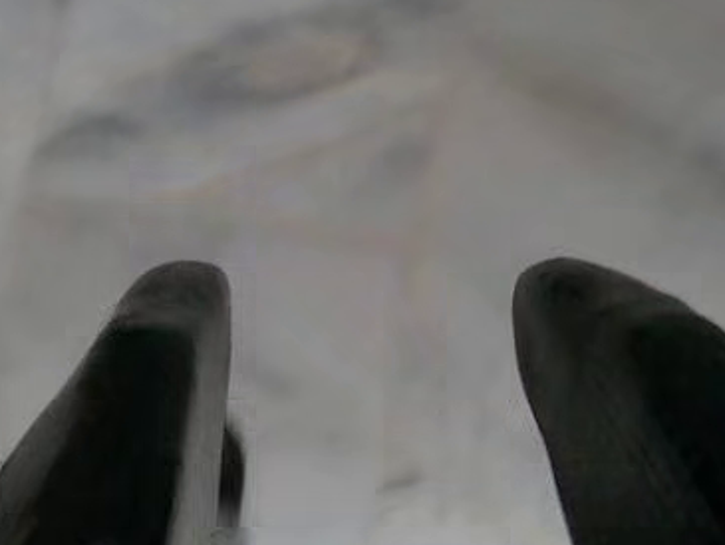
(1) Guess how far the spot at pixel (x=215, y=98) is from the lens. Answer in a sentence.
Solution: The z-distance from the camera to the spot at pixel (x=215, y=98) is 25.5 in.
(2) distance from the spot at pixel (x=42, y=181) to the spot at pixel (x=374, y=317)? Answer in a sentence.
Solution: The real-world distance between the spot at pixel (x=42, y=181) and the spot at pixel (x=374, y=317) is approximately 11.6 in.
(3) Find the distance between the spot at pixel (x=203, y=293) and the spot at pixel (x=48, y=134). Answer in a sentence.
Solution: A straight line from the spot at pixel (x=203, y=293) to the spot at pixel (x=48, y=134) would be 23.8 in long.
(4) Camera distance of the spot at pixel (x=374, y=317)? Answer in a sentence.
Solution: The distance between the lens and the spot at pixel (x=374, y=317) is 25.4 in.
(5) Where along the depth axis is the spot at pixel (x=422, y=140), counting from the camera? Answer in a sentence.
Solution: By my estimate, the spot at pixel (x=422, y=140) is 26.6 in from the camera.
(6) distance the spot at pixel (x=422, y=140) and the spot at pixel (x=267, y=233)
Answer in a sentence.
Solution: The direct distance between the spot at pixel (x=422, y=140) and the spot at pixel (x=267, y=233) works out to 6.1 in.
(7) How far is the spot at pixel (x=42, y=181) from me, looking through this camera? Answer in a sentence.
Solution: The picture puts the spot at pixel (x=42, y=181) at a depth of 24.5 in.
